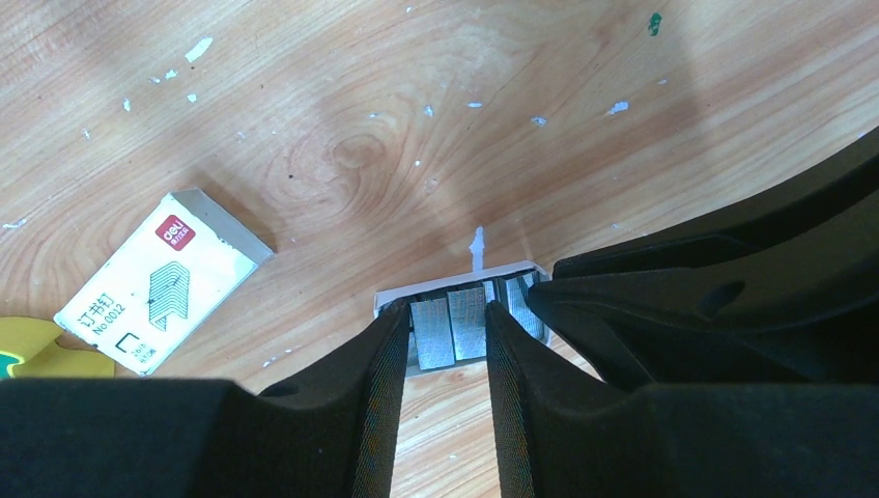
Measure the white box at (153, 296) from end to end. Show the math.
True span ≈ 5.7 cm
Edges: (103, 351), (229, 215)
Span in the image = √((229 − 103)² + (351 − 215)²) = 185 px
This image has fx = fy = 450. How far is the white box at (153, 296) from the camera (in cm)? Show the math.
Distance = focal length × true span / span in the image = 450 × 5.7 / 185 = 13.9 cm
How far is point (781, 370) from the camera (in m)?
0.071
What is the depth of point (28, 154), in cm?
12.8
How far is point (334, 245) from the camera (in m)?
0.149
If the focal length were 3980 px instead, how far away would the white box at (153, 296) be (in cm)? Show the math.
Distance = focal length × true span / span in the image = 3980 × 5.7 / 185 = 122.6 cm
